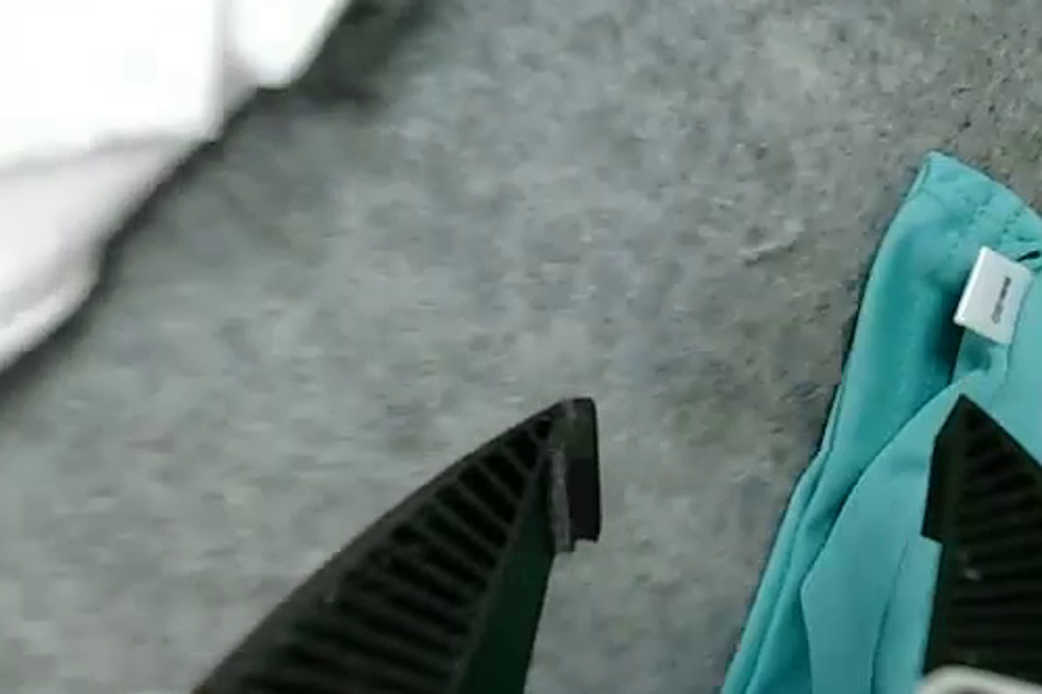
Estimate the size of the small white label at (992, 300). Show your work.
Physical span ≈ 1.5 cm
Opposite edges: (980, 335), (1008, 259)
Span in pixels = √((1008 - 980)² + (335 - 259)²) = 81 px
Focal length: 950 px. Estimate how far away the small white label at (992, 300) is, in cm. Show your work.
Depth = focal length × physical span / span in pixels = 950 × 1.5 / 81 = 17.6 cm
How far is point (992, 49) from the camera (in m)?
0.179
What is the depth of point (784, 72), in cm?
17.3
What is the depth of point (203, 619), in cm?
16.5
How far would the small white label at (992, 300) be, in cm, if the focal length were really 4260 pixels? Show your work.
Depth = focal length × physical span / span in pixels = 4260 × 1.5 / 81 = 78.9 cm
